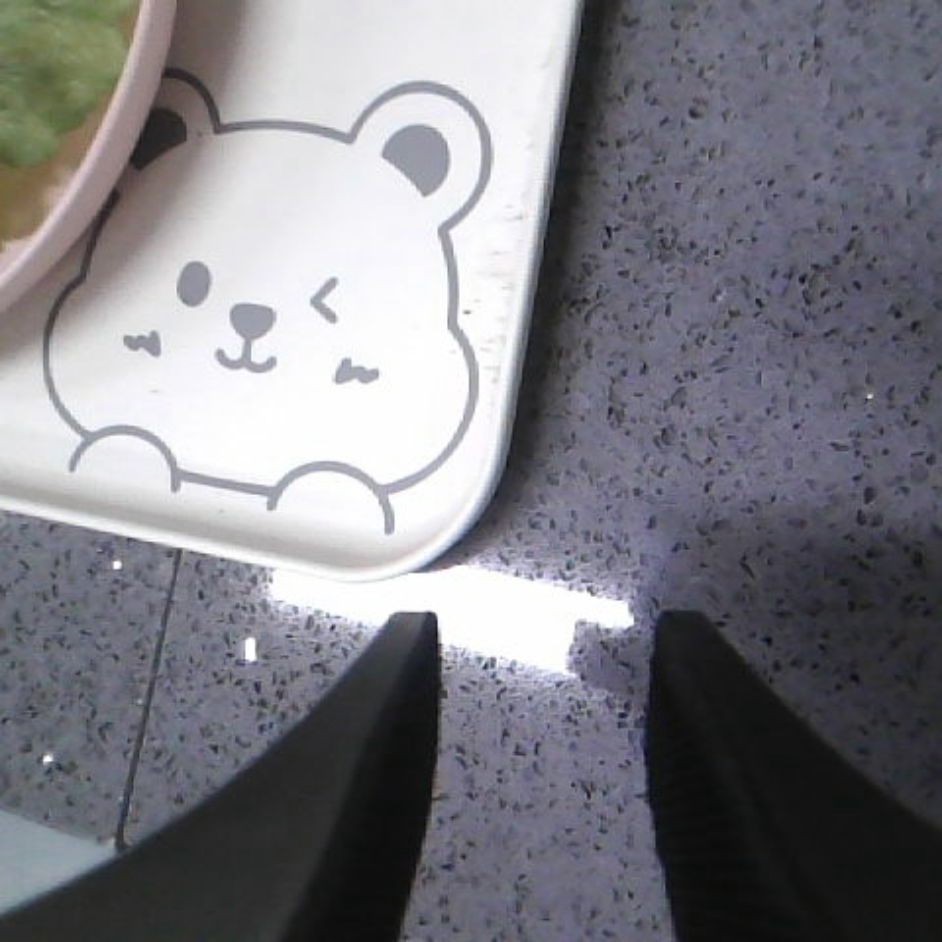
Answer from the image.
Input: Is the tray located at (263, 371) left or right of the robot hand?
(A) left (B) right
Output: A
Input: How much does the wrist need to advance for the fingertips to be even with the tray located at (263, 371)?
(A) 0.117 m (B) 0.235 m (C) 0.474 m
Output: A
